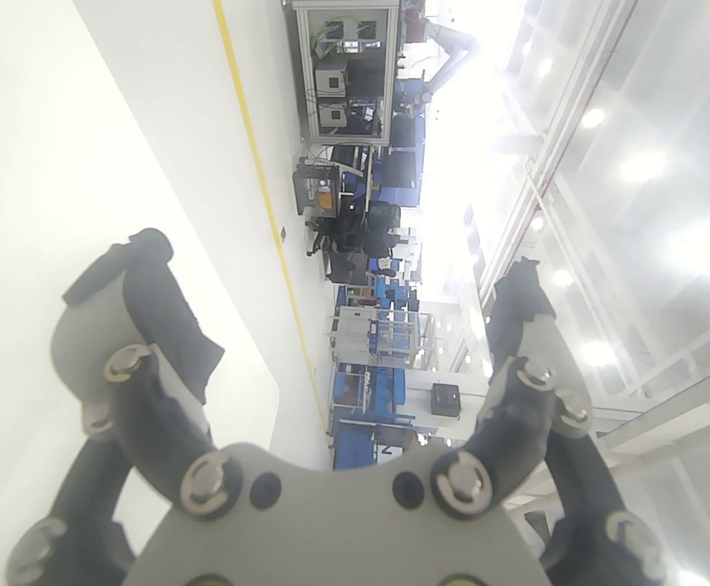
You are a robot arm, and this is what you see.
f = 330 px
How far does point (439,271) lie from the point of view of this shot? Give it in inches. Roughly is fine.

256 in

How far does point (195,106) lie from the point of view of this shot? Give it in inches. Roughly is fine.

55 in

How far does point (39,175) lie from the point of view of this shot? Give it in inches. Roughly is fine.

9 in

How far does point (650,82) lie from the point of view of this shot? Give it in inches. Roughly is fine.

143 in

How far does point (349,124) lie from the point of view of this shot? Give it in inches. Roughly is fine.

122 in

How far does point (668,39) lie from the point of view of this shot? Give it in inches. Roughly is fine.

133 in

